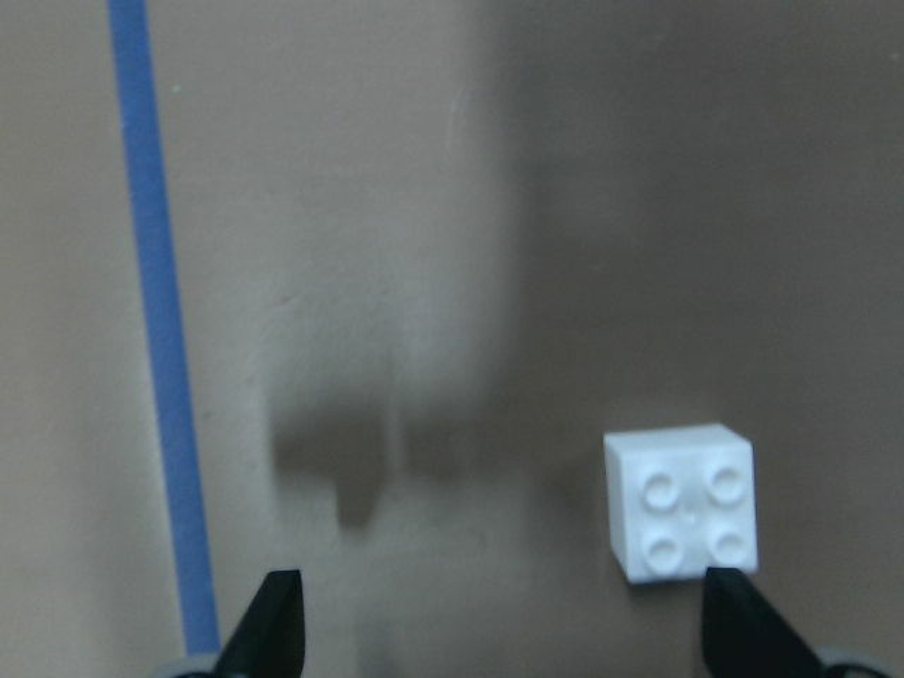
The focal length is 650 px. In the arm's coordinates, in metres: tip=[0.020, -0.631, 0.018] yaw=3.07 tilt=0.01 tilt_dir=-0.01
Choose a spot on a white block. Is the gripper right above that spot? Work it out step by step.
White block: pixel (682, 502)
Spot straight below the gripper: (500, 534)
Error right in the picture ≈ 0.045 m
Error up in the picture ≈ 0.016 m
Picture right, in the arm's axes = (cos(yaw), sin(yaw)) = (cos(3.07), sin(3.07)) = (-0.997, 0.072)
Picture up, in the arm's axes = (-sin(yaw), cos(yaw)) = (-0.072, -0.997)
Move = error right * picture right + error up * picture up = 0.045 * (-0.997, 0.072) + 0.016 * (-0.072, -0.997) = (-0.046, -0.013) m
Target = tip + move = (0.020, -0.631) + (-0.046, -0.013) = (-0.026, -0.644) m
Length of the move = sqrt((-0.046)^2 + (-0.013)^2) = 0.048 m
Lined up (within 0.02 m)? 0.048 >= 0.02, so no
